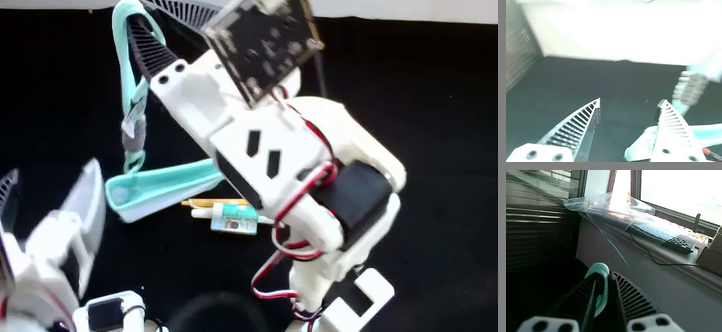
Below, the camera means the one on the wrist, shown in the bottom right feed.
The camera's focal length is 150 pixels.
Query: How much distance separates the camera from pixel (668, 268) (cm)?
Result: 47.1
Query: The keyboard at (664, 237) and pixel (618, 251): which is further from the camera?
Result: pixel (618, 251)
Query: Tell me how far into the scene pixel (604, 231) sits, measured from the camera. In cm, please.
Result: 54.3
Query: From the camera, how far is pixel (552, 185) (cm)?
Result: 61.4
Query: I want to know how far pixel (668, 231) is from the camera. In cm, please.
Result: 55.8
